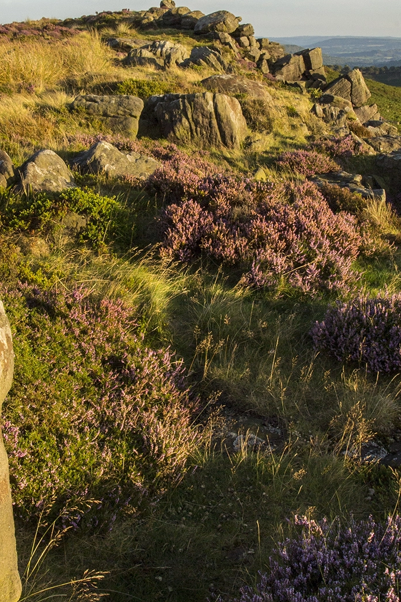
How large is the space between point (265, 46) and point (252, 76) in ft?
35.7

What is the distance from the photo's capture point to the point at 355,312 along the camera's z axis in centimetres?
661

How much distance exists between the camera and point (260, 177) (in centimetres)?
1102

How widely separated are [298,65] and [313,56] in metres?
2.12

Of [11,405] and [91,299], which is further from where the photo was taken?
[91,299]

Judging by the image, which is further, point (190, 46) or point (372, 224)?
point (190, 46)

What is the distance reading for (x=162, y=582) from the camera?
400 centimetres

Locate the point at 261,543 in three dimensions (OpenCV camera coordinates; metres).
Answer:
(0.39, 1.59, 4.23)

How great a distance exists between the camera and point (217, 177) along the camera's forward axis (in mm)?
9169

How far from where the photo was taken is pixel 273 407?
5722 millimetres

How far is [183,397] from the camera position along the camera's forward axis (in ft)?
17.8

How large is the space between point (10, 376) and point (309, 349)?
10.9 ft

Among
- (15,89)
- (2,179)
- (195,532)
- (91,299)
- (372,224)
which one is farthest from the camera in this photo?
(15,89)

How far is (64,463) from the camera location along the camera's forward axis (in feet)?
14.1

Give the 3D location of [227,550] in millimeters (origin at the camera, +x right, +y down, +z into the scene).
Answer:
(172, 1666, 4282)

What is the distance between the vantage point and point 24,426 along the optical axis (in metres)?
4.40

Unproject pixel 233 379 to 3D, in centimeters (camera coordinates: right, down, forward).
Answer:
(30, 72, 591)

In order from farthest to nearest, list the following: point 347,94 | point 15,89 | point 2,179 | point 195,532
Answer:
point 347,94
point 15,89
point 2,179
point 195,532

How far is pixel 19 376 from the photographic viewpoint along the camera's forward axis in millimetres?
4718

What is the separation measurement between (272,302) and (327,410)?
1.87m

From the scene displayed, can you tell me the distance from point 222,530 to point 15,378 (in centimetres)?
189

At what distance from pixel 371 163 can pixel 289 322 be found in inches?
274

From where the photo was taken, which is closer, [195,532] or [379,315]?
[195,532]
